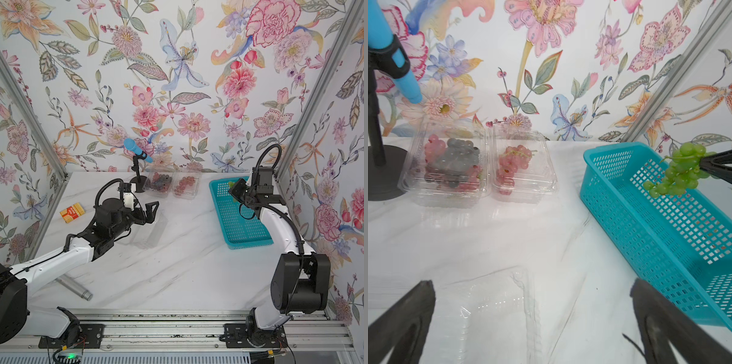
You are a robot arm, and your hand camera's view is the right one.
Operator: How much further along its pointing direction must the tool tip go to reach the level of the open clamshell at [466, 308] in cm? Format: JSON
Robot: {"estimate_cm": 10.4}
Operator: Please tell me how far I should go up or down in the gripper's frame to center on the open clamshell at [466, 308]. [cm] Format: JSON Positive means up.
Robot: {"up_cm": -17.7}
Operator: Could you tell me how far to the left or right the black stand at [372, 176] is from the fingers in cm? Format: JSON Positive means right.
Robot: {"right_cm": -25.8}
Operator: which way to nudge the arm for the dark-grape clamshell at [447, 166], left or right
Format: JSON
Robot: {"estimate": "left"}
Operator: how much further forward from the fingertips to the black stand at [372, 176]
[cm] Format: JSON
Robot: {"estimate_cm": 22.8}
